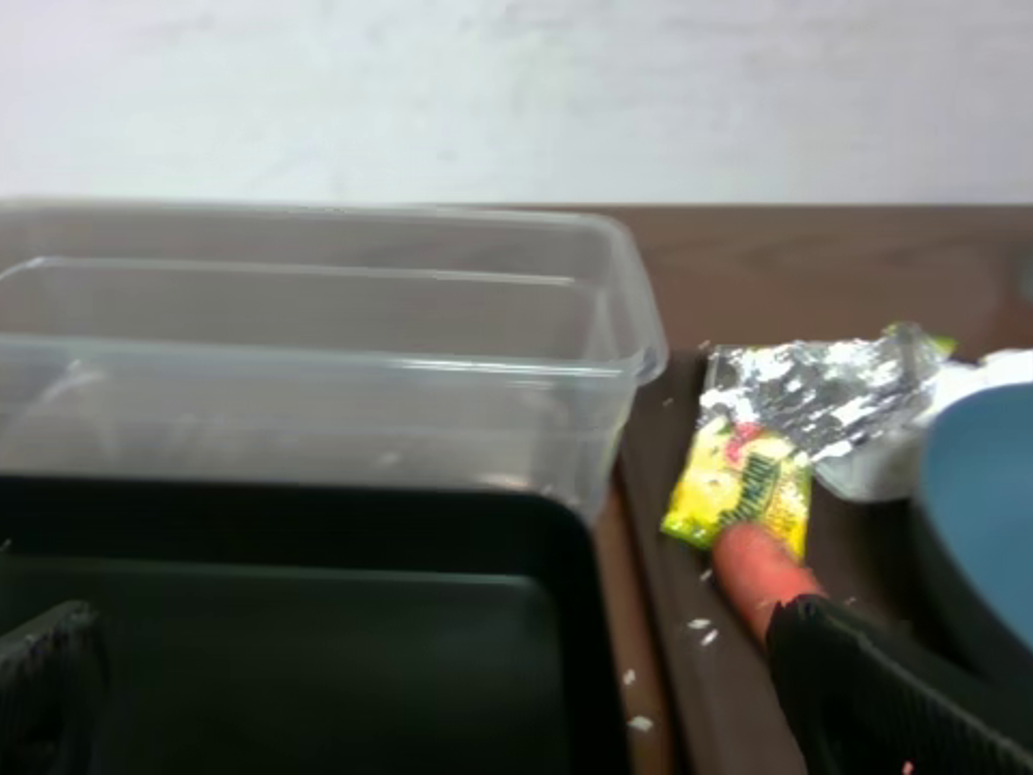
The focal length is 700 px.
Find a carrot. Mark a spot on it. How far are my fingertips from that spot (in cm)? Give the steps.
Where the fingertips would meet: at (435, 635), depth ≈ 9.5 cm
Carrot: at (765, 580), depth ≈ 25.1 cm
Forward = object depth − fingertip depth = 25.1 − 9.5 = 15.6 cm
Right of the fingertips ≈ 11.7 cm
Down from the fingertips ≈ 3.6 cm
Straight-line distance = √(forward² + right² + down²) = √(15.6² + 11.7² + 3.6²) = 19.8 cm
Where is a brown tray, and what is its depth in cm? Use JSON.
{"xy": [730, 722], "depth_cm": 23.3}
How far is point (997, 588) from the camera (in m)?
0.28
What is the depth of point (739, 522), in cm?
27.6
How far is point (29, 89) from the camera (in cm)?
53.4
